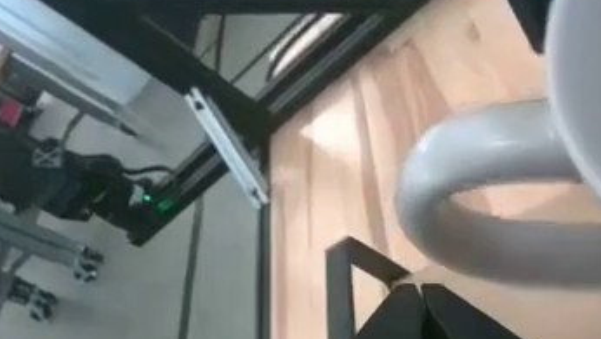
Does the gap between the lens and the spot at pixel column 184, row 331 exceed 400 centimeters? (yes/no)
No
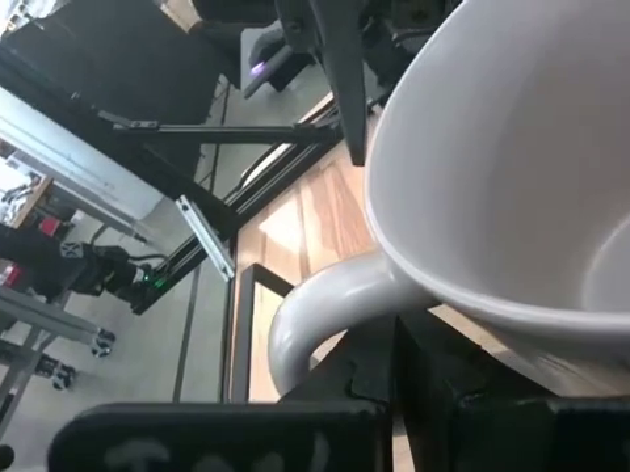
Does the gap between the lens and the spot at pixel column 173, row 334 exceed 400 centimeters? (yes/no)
No
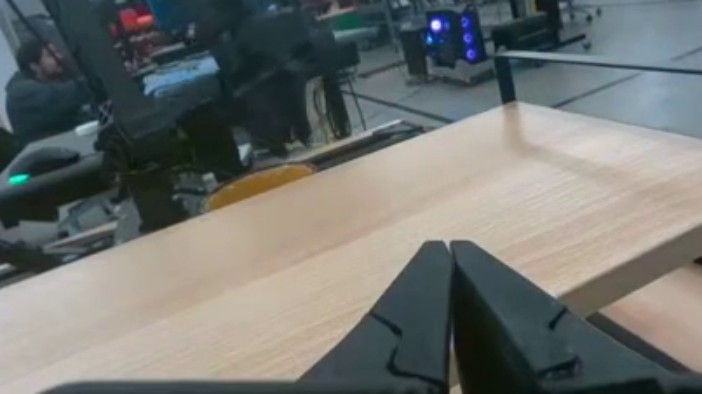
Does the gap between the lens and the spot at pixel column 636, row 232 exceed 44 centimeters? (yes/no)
No
